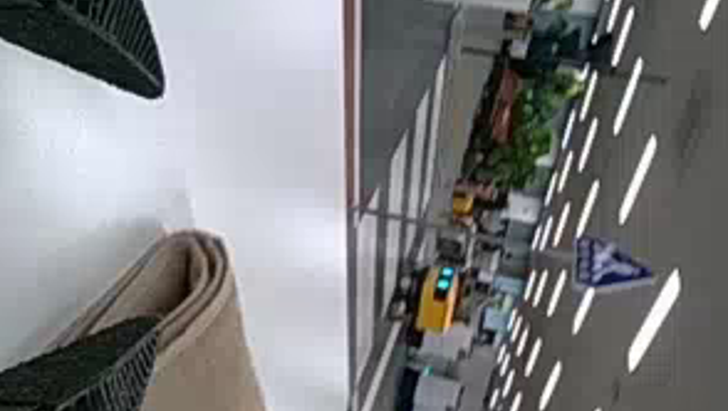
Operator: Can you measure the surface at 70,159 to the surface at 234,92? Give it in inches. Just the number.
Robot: 5.5
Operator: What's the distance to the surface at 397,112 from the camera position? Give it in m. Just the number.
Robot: 4.642
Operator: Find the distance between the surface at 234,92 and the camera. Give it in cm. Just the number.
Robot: 35.5
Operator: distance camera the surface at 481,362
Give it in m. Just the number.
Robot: 8.580
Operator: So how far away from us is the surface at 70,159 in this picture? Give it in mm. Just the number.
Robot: 234
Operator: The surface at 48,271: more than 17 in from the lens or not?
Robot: no
